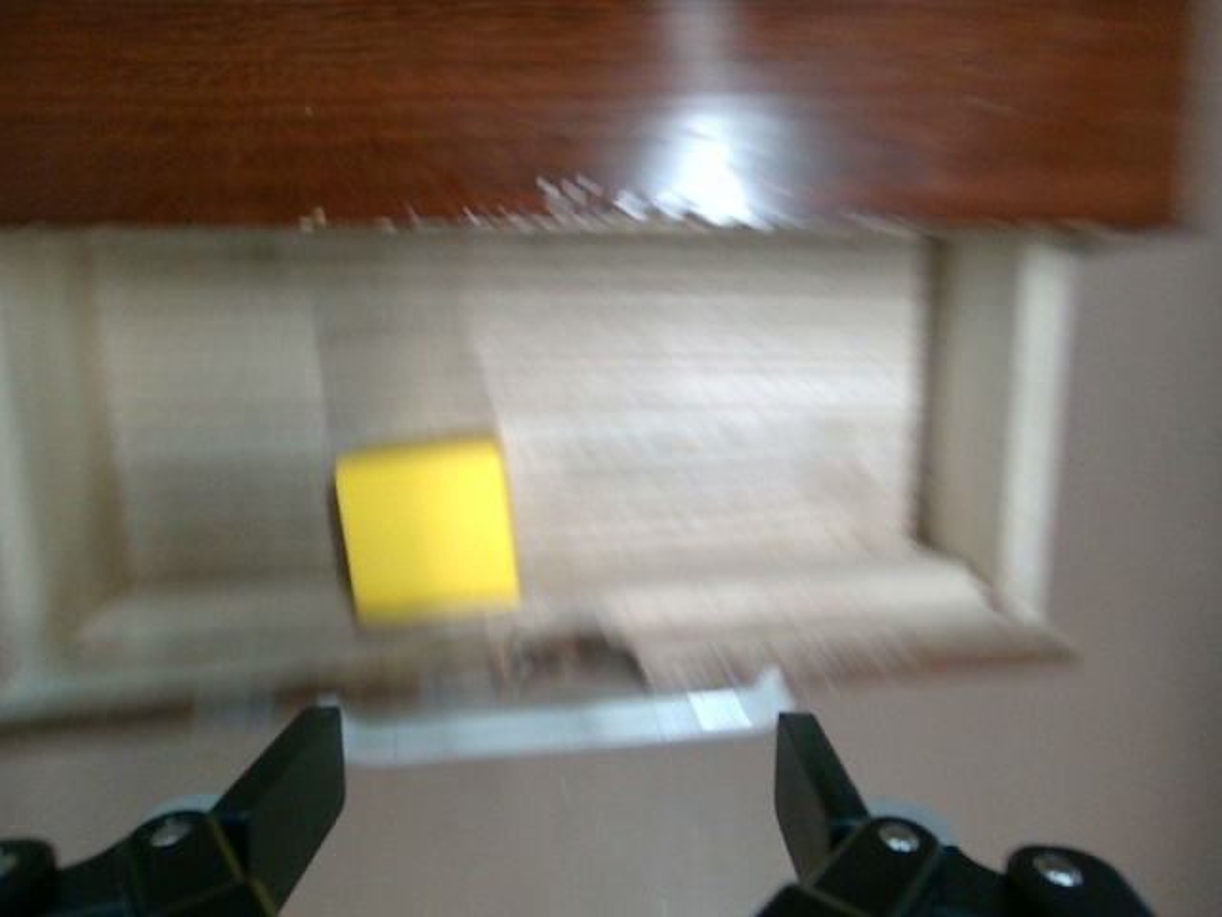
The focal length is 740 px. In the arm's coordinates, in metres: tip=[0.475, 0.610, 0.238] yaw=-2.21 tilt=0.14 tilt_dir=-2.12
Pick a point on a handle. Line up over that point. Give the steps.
Handle: pixel (575, 723)
Spot straight below the gripper: (538, 585)
Offset right in the image ~ 0.008 m
Offset up in the image ~ -0.033 m
Image right, in the arm's axes = (cos(yaw), sin(yaw)) = (cos(-2.21), sin(-2.21)) = (-0.597, -0.803)
Image up, in the arm's axes = (-sin(yaw), cos(yaw)) = (0.803, -0.597)
Move = offset right * image right + offset up * image up = 0.008 * (-0.597, -0.803) + (-0.033) * (0.803, -0.597) = (-0.031, 0.013) m
Goal = tip + move = (0.475, 0.610) + (-0.031, 0.013) = (0.444, 0.623) m
Length of the move = sqrt((-0.031)**2 + 0.013**2) = 0.034 m
Lined up before the move (within 0.02 m)? 0.034 >= 0.02, so no
